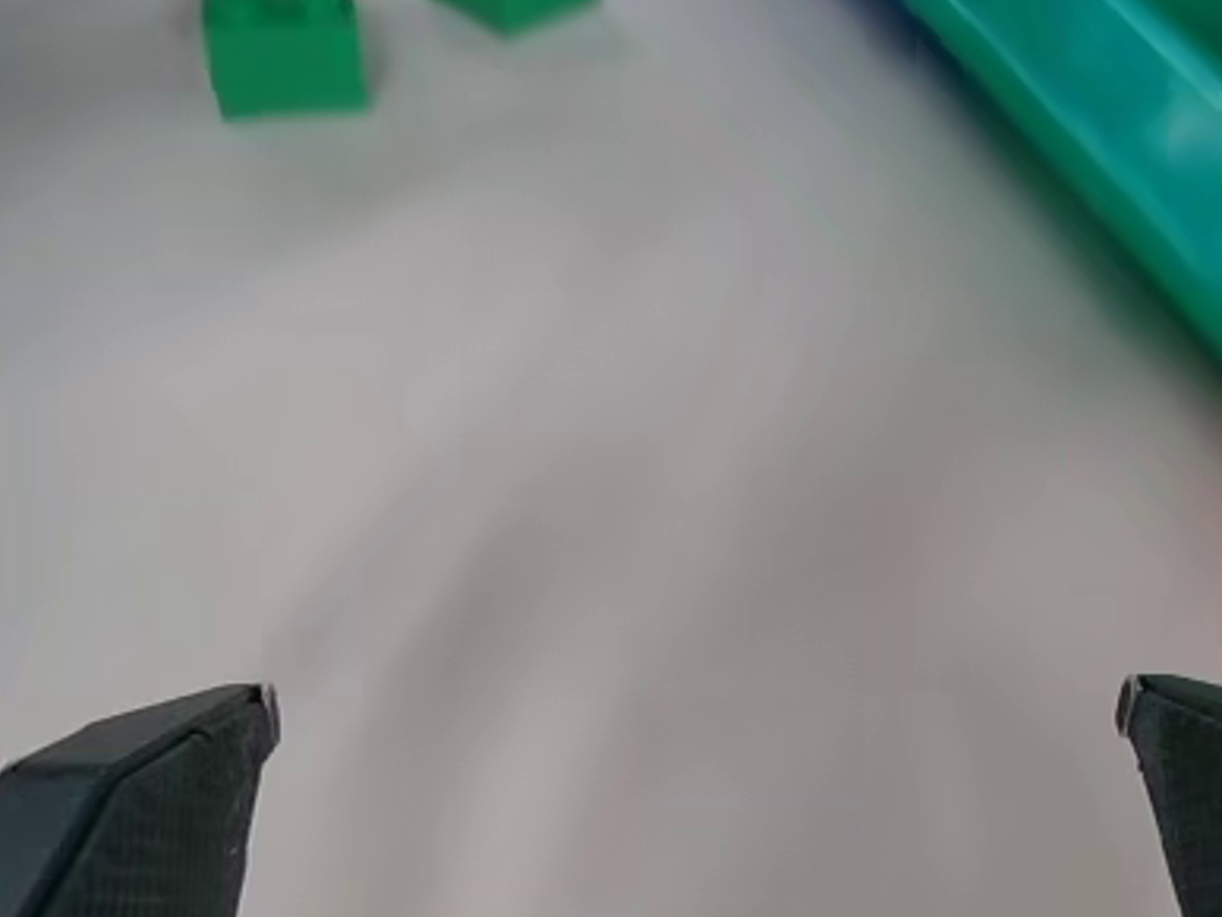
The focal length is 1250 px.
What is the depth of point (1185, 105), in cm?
20.0
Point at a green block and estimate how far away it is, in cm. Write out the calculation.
Pixel: (281, 39)
Opposite edges: (206, 37), (357, 26)
Apparent span = √((357 − 206)² + (37 − 26)²) = 151 px
Actual span ≈ 2.9 cm
Depth = focal length × actual span ÷ apparent span = 1250 × 2.9 ÷ 151 = 24.0 cm
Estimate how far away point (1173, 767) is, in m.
0.10
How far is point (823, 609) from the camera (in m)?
0.18
